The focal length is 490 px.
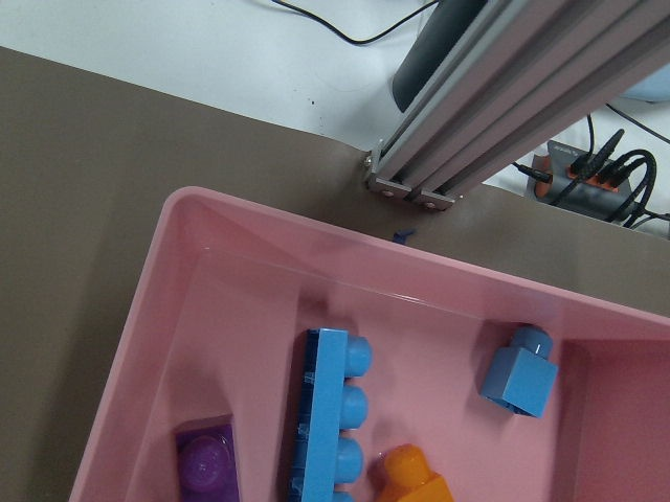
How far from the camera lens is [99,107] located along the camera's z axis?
1.094 ft

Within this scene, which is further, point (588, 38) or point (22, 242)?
point (22, 242)

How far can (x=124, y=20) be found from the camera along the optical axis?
18.11 inches

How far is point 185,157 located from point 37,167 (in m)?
0.09

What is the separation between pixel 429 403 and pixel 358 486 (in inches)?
2.90

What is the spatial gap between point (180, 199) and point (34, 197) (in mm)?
148

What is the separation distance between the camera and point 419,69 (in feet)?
1.45

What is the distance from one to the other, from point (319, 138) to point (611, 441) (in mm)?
296

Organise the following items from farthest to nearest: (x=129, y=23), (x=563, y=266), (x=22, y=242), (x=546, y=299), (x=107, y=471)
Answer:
(x=129, y=23) > (x=563, y=266) > (x=22, y=242) > (x=546, y=299) > (x=107, y=471)

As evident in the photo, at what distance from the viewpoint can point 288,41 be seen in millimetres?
491

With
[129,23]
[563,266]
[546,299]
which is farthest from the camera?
[129,23]

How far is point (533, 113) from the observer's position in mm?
226

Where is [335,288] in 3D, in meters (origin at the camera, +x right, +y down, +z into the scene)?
(0.000, 0.024, 0.343)

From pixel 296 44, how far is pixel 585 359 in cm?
39.1

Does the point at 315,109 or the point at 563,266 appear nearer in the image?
the point at 563,266

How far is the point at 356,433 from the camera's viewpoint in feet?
1.08

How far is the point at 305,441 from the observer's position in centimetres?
29.8

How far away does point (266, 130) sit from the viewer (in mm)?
353

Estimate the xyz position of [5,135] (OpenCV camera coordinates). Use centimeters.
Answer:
(-21.7, -7.8, 31.9)

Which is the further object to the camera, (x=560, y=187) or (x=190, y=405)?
(x=560, y=187)

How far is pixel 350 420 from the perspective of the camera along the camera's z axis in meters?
0.30

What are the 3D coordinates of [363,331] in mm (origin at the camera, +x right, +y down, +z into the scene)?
(20, 54, 341)

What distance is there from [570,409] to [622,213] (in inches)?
8.72
